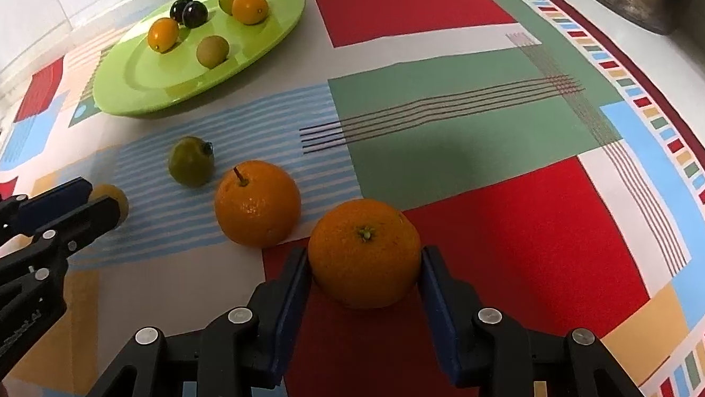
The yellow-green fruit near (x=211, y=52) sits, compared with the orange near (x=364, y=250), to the left in the photo.
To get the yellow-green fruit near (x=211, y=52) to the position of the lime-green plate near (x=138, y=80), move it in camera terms 88 millimeters to the left, 9 millimeters down and 17 millimeters forward.
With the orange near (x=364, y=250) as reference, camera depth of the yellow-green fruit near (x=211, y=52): farther.
